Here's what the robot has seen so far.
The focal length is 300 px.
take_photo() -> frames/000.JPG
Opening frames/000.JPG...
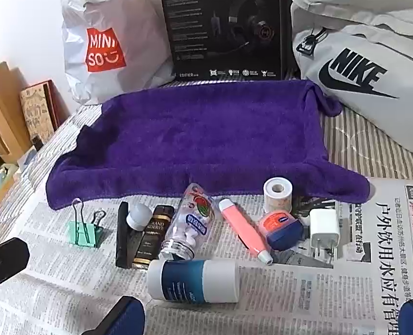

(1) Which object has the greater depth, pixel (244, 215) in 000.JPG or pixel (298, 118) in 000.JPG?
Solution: pixel (298, 118) in 000.JPG
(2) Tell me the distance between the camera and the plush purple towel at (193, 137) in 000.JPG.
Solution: 42 centimetres
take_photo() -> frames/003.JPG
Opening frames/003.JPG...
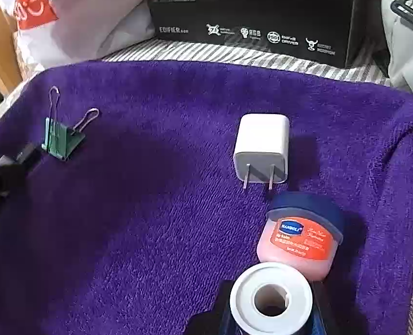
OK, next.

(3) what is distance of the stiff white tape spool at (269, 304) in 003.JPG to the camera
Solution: 10 centimetres
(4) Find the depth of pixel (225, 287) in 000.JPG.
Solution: 22 centimetres
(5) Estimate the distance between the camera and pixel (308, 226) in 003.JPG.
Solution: 12 centimetres
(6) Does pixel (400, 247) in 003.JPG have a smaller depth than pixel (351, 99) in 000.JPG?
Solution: yes
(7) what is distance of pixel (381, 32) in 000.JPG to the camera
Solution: 33 centimetres
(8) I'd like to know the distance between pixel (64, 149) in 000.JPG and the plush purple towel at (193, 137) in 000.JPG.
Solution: 26 centimetres
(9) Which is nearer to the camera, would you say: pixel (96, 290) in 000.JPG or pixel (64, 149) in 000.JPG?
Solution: pixel (96, 290) in 000.JPG
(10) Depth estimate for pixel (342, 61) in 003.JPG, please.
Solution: 22 centimetres
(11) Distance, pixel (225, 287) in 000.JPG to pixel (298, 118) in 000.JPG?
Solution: 28 centimetres
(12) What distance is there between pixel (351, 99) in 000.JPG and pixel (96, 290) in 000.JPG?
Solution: 41 centimetres
